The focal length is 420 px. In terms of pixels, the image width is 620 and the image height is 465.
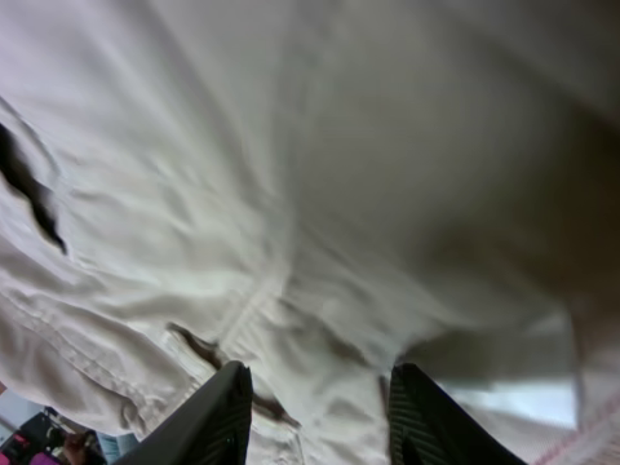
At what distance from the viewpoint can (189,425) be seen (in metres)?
0.064

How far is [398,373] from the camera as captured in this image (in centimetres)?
8.8

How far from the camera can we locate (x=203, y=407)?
0.070 m

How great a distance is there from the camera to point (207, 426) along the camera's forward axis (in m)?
0.065

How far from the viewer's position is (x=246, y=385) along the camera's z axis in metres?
0.095
